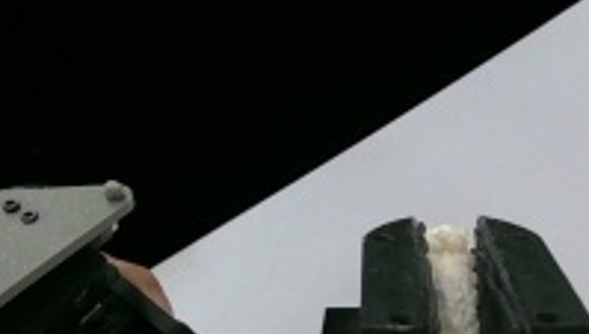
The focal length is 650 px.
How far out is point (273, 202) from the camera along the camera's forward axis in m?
0.555

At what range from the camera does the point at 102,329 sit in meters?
0.224

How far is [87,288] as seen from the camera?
0.207 meters

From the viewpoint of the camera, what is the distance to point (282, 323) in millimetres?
399

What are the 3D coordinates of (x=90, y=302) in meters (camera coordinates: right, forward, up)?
(-0.065, 0.216, -0.045)

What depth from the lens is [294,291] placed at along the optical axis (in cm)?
42.5

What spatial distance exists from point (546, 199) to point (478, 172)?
2.74 inches

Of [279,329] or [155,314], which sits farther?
[279,329]

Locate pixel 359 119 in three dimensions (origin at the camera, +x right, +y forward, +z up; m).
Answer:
(0.121, 1.169, 0.083)

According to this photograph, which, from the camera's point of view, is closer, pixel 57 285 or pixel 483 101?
pixel 57 285

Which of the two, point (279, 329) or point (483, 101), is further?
point (483, 101)

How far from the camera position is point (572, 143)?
1.316 feet

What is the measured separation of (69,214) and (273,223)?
0.334 meters

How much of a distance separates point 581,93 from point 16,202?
0.388 metres

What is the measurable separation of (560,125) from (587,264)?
14.9 cm

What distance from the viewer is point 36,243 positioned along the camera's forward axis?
0.615 ft

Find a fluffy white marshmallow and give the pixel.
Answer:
(448,308)

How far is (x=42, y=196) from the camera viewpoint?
199mm
